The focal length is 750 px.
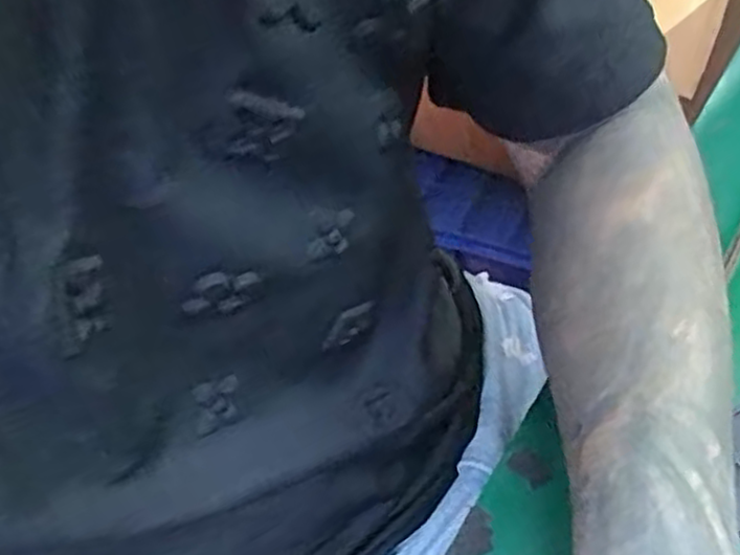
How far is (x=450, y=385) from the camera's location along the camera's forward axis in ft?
1.29

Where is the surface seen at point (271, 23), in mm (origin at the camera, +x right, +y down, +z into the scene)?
(-22, -66, 225)

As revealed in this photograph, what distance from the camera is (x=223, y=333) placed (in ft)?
0.95

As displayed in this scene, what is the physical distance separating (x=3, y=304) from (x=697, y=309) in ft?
0.66

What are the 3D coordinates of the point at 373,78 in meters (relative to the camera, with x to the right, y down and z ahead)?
(0.005, -0.068, 0.280)

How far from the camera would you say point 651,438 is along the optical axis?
0.22 m

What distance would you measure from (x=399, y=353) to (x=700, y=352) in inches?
6.56

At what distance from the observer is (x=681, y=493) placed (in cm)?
20.7

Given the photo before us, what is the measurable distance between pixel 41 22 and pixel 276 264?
0.343ft

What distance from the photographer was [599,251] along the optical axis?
259 millimetres

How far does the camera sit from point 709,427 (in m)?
0.22

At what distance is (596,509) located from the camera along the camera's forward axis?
8.41 inches

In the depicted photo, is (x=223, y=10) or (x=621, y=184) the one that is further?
(x=621, y=184)

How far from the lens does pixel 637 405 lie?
226 millimetres

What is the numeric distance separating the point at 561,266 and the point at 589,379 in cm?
4.7

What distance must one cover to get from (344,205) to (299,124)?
0.04m

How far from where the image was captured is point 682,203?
0.26 meters

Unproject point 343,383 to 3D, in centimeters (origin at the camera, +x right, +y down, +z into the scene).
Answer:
(-0.9, 5.0, 35.2)

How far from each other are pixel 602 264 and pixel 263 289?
0.12 m
